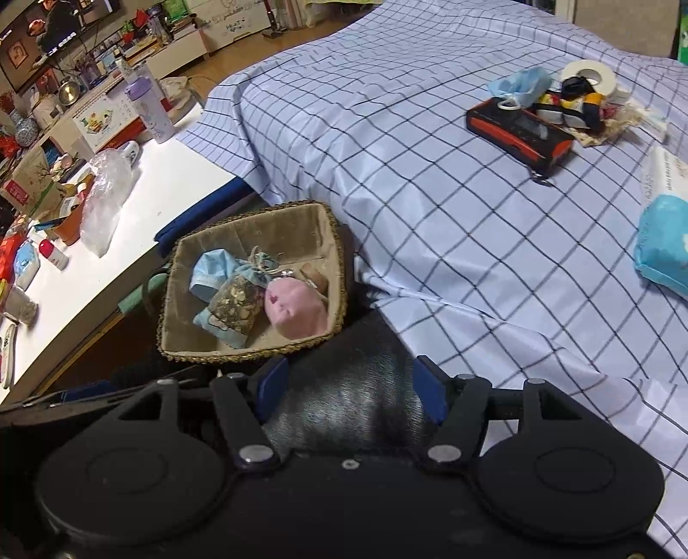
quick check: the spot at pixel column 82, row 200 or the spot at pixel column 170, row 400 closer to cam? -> Going with the spot at pixel column 170, row 400.
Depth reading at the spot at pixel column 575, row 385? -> Approximately 181 mm.
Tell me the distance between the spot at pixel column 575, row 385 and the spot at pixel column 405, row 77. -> Roughly 461 mm in a straight line.
